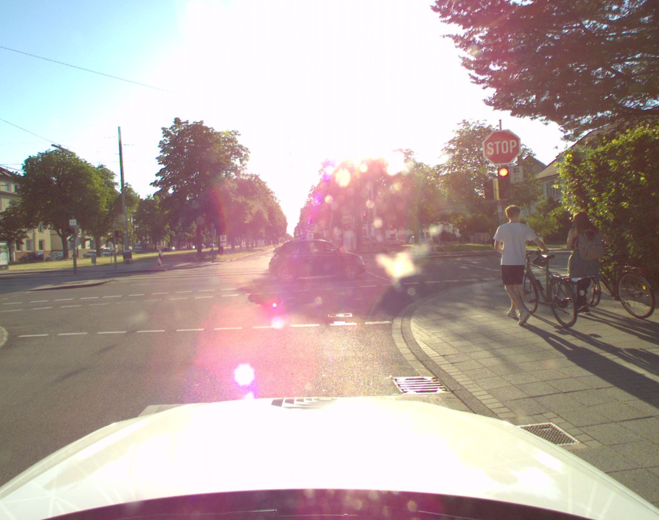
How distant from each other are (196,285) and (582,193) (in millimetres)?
11722

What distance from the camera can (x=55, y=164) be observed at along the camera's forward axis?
54731 millimetres

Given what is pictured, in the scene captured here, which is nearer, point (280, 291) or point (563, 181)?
point (563, 181)

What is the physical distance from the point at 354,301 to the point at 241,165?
42090mm

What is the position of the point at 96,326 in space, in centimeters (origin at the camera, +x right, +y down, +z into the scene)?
(-461, 129, 768)

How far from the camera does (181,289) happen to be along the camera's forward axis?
13.2 m

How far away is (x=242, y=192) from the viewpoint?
4531 cm

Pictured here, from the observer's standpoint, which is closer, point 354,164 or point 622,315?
point 622,315

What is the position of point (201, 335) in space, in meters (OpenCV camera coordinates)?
(-2.17, 1.24, 6.64)

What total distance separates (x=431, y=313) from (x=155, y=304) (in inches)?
266

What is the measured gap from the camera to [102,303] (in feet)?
35.5

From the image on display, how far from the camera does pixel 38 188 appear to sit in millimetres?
51377

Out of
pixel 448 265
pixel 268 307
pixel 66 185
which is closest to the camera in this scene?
pixel 268 307

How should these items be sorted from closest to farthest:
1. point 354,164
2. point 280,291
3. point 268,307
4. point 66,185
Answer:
point 268,307, point 280,291, point 354,164, point 66,185

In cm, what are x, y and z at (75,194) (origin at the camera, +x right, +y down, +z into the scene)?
(-3560, -897, 5346)

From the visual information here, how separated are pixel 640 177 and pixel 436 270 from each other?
393 inches

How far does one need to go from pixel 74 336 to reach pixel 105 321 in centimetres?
149

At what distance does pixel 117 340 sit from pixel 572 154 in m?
9.91

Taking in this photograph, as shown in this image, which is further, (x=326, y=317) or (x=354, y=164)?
(x=354, y=164)

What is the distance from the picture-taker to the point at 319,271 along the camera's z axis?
1442 centimetres

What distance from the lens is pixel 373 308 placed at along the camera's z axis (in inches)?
353

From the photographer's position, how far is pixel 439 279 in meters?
13.7

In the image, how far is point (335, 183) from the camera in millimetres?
45689
